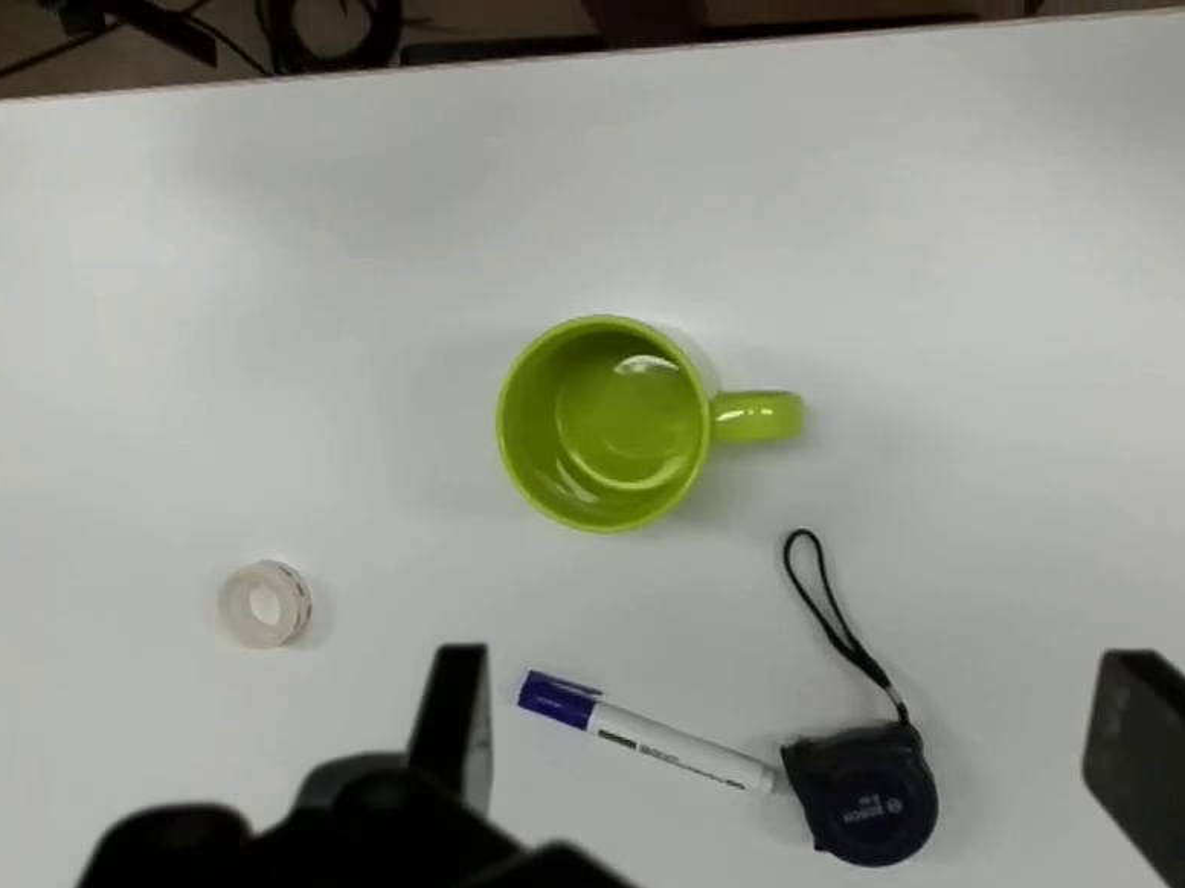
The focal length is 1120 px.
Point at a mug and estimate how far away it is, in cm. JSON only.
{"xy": [618, 414], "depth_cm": 52.9}
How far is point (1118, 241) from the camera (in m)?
0.481
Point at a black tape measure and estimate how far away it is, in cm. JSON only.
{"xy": [862, 775], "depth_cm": 51.9}
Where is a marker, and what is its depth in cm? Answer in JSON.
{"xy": [557, 699], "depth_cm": 55.0}
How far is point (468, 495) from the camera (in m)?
0.550
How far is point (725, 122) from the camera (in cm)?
49.9
